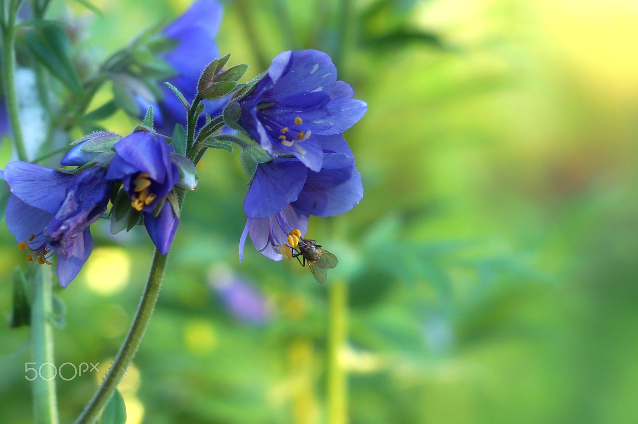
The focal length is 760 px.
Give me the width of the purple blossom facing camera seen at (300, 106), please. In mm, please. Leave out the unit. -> 18
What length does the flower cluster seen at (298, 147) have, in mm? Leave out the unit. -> 32
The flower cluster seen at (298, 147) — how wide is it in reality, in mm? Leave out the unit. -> 18
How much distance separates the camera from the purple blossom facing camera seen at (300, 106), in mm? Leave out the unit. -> 116
